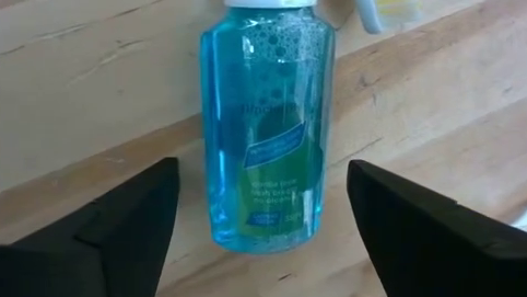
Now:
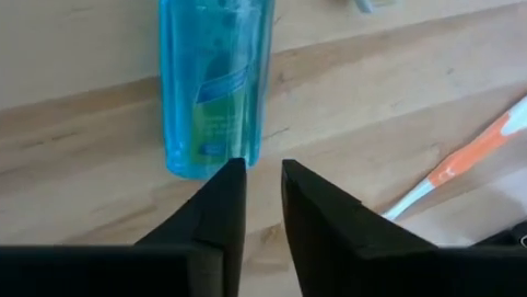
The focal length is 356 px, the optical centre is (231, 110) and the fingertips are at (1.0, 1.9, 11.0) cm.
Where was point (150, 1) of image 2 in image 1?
[195, 35]
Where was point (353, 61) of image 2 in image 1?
[448, 46]
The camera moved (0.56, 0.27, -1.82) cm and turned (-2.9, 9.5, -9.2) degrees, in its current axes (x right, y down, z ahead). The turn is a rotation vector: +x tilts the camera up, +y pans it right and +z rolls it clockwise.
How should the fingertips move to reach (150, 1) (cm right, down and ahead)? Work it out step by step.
Same point in image 1: (195, 35)
Lens distortion: small
With the camera's turn undone = (195, 35) rotated by (2.9, -9.5, 9.2) degrees = (148, 4)
Disparity in y = 4 − 1 = 3 px, too small to triangulate
Estimated depth ≈ 11.1 cm
Right of the camera = (x − centre x) × depth ÷ focal length = (150 − 231) × 11.1 ÷ 356 = -2.5 cm
Down from the camera = (y − centre y) × depth ÷ focal length = (1 − 110) × 11.1 ÷ 356 = -3.4 cm
Offset = (right, down, depth) − fingertips = (-2.5, -3.4, 11.1) − (1.0, 1.9, 11.0) = (-3.5, -5.3, 0.1) cm
Between the fingers? no
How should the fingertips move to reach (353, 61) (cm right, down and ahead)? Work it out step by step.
Same point in image 1: (448, 46)
Lens distortion: small
With the camera's turn undone = (448, 46) rotated by (2.9, -9.5, 9.2) degrees = (383, 62)
Disparity in x = 383 − 353 = 30 px
Pixels from centre = 383 − 231 = 152 px
Depth = (focal length × move right − pixels from centre × move ahead) ÷ disparity = (356 × 0.56 − 152 × (-1.82)) ÷ 30 = (199.36 − (-276.64)) ÷ 30 = 476 ÷ 30 = 15.9 cm
Right of the camera = (x − centre x) × depth ÷ focal length = (353 − 231) × 15.9 ÷ 356 = 5.4 cm
Down from the camera = (y − centre y) × depth ÷ focal length = (61 − 110) × 15.9 ÷ 356 = -2.2 cm
Offset = (right, down, depth) − fingertips = (5.4, -2.2, 15.9) − (1.0, 1.9, 11.0) = (4.4, -4.1, 4.9) cm
Between the fingers? no
